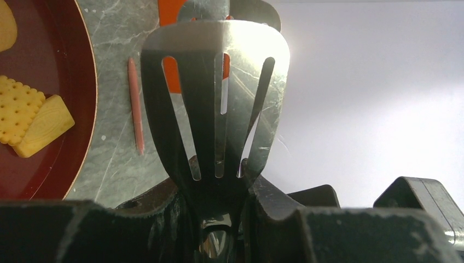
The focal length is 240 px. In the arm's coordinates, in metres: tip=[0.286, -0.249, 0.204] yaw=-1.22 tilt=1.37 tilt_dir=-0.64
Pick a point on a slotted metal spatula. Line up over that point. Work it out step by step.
Slotted metal spatula: at (213, 178)
Where the gripper would land: (23, 137)
Error right in the picture ≈ -0.051 m, ignoring height (the point only appears right of the landing spot because of the viewpoint)
Error up in the picture ≈ 0.017 m, ignoring height (the point only appears below the landing spot because of the viewpoint)
Picture right, in the arm's axes = (cos(yaw), sin(yaw)) = (cos(-1.22), sin(-1.22)) = (0.344, -0.939)
Picture up, in the arm's axes = (-sin(yaw), cos(yaw)) = (0.939, 0.344)
Move = error right · picture right + error up · picture up = -0.051 · (0.344, -0.939) + 0.017 · (0.939, 0.344) = (-0.002, 0.054) m
New position = tip + move = (0.286, -0.249) + (-0.002, 0.054) = (0.284, -0.195) m
Length of the move = √((-0.002)² + 0.054²) = 0.054 m
Lined up already (within 0.02 m)? 0.054 ≥ 0.02, so no
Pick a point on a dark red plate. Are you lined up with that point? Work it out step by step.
Dark red plate: at (48, 62)
Where the gripper would land: (23, 137)
Error right in the picture ≈ 0.049 m
Error up in the picture ≈ 0.056 m
Picture right, in the arm's axes = (cos(yaw), sin(yaw)) = (cos(-1.22), sin(-1.22)) = (0.344, -0.939)
Picture up, in the arm's axes = (-sin(yaw), cos(yaw)) = (0.939, 0.344)
Move = error right · picture right + error up · picture up = 0.049 · (0.344, -0.939) + 0.056 · (0.939, 0.344) = (0.069, -0.027) m
New position = tip + move = (0.286, -0.249) + (0.069, -0.027) = (0.355, -0.276) m
Length of the move = √(0.069² + (-0.027)²) = 0.074 m
Lined up (within 0.02 m)? 0.074 ≥ 0.02, so no
